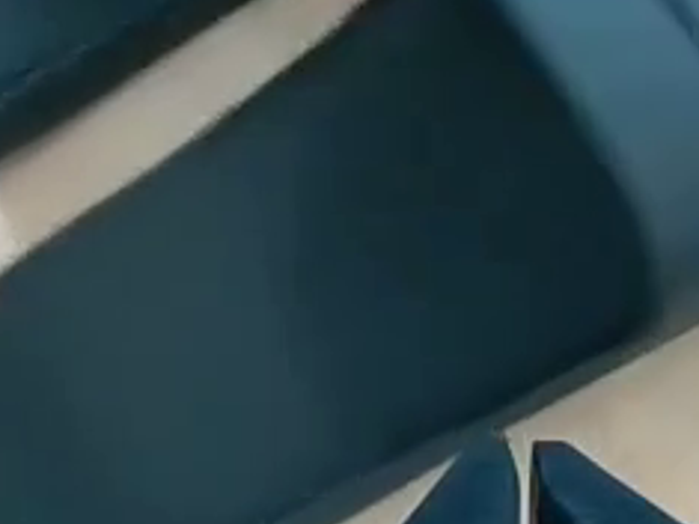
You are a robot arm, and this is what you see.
[INFO] far object point (x=132, y=13) vs point (x=251, y=331): Point (x=132, y=13)
[INFO] point (x=290, y=75) vs point (x=569, y=296) closest: Point (x=569, y=296)
[INFO] distance camera to point (x=123, y=317): 196 millimeters
[INFO] range point (x=138, y=296) to point (x=569, y=296): 85 millimeters
[INFO] direct distance point (x=527, y=400)–point (x=132, y=13): 121 millimeters
[INFO] measured distance point (x=251, y=331) to point (x=290, y=75): 54 millimeters
[INFO] depth at point (x=138, y=296): 197 millimeters
